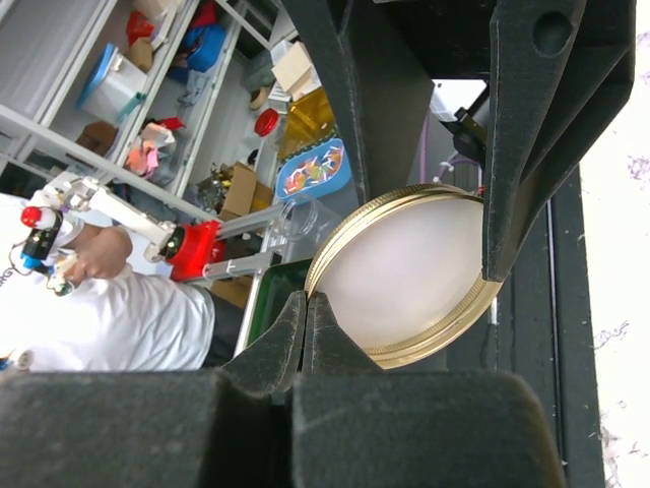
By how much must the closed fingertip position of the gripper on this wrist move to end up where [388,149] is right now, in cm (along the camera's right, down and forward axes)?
(2.9, -5.6, 0.3)

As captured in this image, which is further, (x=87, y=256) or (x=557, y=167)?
(x=87, y=256)

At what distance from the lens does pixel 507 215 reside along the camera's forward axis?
12.3cm

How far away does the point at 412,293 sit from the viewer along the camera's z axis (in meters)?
0.163

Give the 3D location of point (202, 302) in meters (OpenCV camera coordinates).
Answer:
(-0.332, 0.149, 1.057)

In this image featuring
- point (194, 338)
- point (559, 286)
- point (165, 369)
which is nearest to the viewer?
point (559, 286)

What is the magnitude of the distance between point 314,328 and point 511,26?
8.7 cm

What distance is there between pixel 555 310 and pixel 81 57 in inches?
88.97

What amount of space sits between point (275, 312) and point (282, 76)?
192.4cm

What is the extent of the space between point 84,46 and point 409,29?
2305 millimetres

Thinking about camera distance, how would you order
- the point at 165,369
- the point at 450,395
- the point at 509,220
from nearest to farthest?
the point at 450,395
the point at 509,220
the point at 165,369

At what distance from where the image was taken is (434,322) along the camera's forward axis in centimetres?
17.5

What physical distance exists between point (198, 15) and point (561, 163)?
9.183ft

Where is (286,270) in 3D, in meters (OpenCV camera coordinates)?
(-0.080, 0.048, 0.783)

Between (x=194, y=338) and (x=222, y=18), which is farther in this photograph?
(x=222, y=18)

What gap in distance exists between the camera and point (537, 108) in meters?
0.101

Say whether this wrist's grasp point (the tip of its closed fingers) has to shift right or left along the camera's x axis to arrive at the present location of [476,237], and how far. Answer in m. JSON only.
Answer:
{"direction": "right", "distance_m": 0.063}

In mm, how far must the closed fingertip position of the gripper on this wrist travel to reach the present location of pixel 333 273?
13

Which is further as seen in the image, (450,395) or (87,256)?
(87,256)

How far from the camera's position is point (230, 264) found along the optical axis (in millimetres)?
924

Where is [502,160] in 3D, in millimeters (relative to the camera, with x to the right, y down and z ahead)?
(50, -25, 113)

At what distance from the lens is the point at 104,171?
182.2cm

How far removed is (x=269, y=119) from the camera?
86.0 cm

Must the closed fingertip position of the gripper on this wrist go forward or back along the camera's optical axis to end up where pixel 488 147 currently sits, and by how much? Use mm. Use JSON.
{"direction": "back", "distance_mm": 32}

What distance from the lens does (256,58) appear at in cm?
286.0

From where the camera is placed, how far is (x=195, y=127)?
7.225 feet

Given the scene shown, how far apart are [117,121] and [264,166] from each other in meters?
0.838
